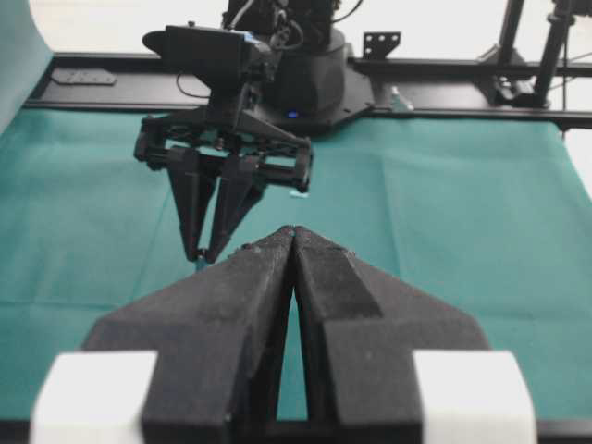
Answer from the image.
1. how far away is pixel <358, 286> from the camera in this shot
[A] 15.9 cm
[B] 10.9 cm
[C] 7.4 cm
C
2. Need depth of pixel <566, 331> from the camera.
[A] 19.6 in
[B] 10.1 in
A
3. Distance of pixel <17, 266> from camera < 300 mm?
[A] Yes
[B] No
B
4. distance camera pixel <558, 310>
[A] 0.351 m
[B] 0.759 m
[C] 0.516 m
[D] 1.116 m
C
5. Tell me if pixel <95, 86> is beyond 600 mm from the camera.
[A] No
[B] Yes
B
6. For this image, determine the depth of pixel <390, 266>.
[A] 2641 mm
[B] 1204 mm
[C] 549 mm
C
